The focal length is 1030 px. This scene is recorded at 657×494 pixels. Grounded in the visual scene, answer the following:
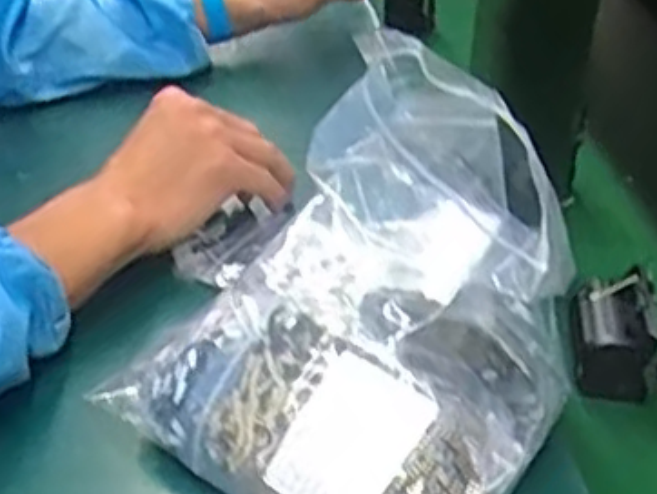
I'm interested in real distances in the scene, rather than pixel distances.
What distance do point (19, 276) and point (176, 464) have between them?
0.12 metres

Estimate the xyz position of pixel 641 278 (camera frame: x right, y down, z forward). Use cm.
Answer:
(17.1, 1.8, 56.7)

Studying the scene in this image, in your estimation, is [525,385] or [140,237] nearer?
[525,385]

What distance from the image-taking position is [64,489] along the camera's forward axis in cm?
47.5

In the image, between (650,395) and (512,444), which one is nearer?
(512,444)

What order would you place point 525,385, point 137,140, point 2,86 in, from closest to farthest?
point 525,385, point 137,140, point 2,86

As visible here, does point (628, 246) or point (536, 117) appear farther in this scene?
point (628, 246)

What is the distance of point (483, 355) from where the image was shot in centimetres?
49.4

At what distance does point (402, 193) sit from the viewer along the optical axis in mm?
518

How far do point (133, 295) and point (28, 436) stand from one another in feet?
0.41

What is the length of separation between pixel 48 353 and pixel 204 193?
136mm

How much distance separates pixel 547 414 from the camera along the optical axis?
1.585ft

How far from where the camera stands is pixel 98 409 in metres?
0.52

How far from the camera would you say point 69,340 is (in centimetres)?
55.3

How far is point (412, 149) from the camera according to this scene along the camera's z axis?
19.76 inches

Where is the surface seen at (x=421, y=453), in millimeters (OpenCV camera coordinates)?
(40, 87, 433)

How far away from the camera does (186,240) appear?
0.64 m

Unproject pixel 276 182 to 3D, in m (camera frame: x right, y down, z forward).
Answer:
(-0.033, -0.041, 0.652)

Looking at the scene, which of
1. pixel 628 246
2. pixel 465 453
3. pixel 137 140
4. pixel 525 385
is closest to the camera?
pixel 465 453

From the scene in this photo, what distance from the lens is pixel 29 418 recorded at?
1.693ft

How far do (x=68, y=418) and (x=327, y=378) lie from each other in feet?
0.49

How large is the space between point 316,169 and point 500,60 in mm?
113
